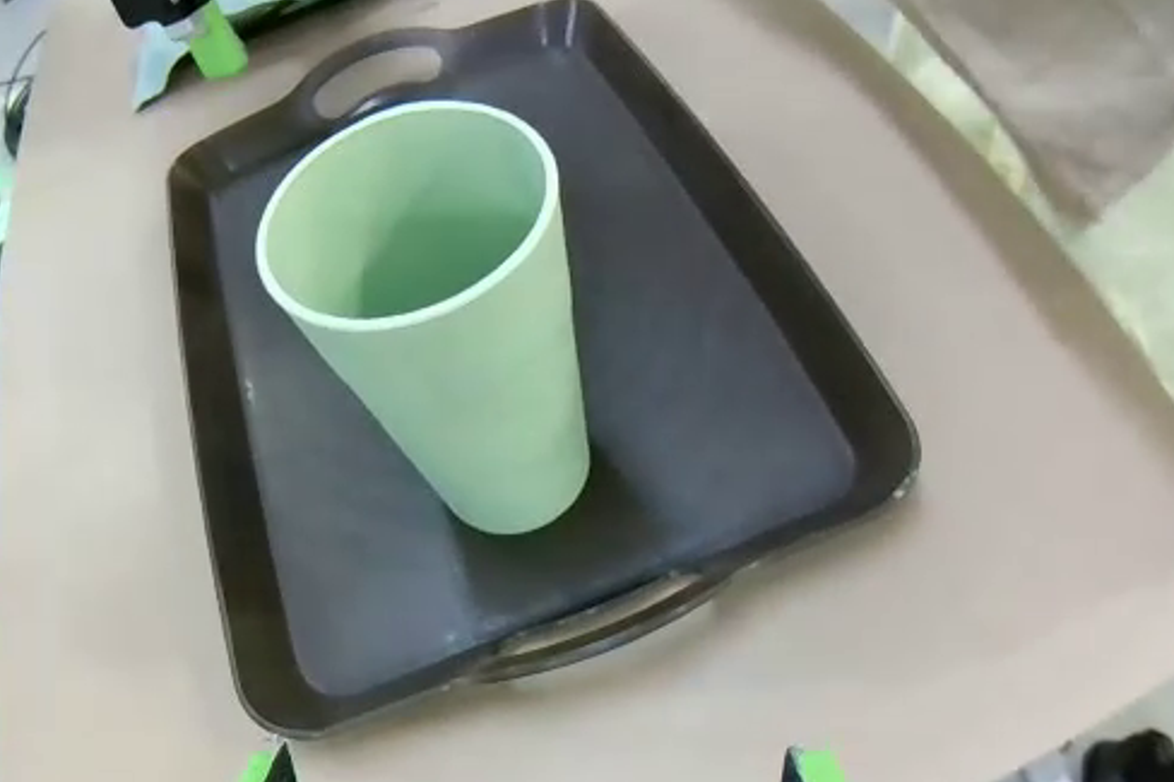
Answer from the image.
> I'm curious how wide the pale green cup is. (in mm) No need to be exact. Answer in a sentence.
The pale green cup has a width of 75 mm.
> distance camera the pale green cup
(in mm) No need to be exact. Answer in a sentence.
The range from the camera to the pale green cup is 284 mm.
